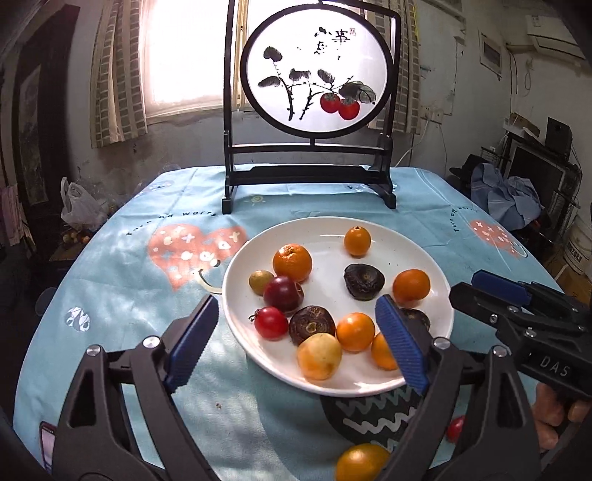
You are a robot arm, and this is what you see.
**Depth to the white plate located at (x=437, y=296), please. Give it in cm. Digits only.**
22.0

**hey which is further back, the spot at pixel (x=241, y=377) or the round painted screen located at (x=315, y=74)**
round painted screen located at (x=315, y=74)

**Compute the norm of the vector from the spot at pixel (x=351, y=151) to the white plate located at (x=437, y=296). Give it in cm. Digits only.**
34.3

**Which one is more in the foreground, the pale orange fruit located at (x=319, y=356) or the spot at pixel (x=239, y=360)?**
pale orange fruit located at (x=319, y=356)

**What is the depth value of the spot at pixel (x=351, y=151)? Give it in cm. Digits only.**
45.1

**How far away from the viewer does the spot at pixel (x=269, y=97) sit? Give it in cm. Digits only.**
39.0

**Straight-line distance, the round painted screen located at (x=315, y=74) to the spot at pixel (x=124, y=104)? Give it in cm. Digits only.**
92.0

